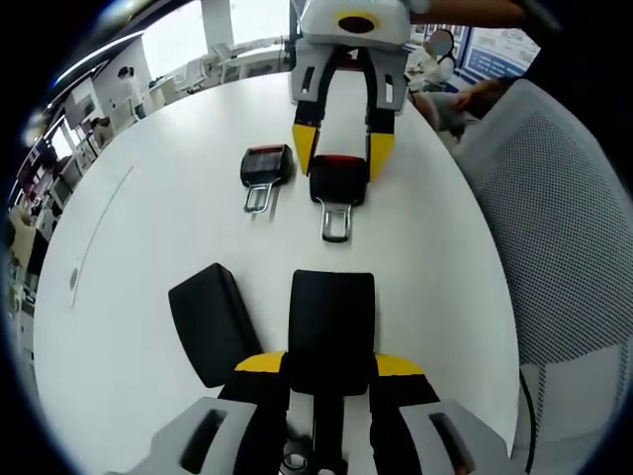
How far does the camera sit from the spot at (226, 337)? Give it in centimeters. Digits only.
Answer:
11.3
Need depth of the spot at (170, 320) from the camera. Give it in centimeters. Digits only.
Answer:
13.9
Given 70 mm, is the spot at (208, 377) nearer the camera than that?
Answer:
no
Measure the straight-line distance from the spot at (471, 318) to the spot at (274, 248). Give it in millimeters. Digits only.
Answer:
177
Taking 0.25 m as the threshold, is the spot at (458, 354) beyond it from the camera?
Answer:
no
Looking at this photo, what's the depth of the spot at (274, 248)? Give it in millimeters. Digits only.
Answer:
171
